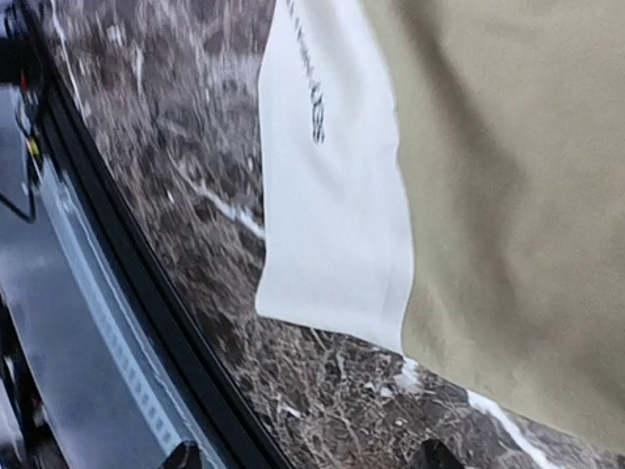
From the camera's viewpoint, the farther of point (482, 429) and point (281, 3) is point (281, 3).
Of the two, the cream waistband at (333, 177) and point (51, 169), the one nearest the camera is the cream waistband at (333, 177).
The camera sees point (520, 224) at a depth of 12 cm.
The range from the camera to the bare marble table at (333, 400) is 18 cm.
In this photo, of point (98, 168) and point (271, 108), the one closer to the camera is point (271, 108).
The distance between the lens and point (79, 400) is 43 cm.
distance from the bare marble table at (333, 400) to the cream waistband at (333, 177) is roughly 9 cm
The Euclidean distance from point (520, 224) to point (79, 400) measures 48 cm.
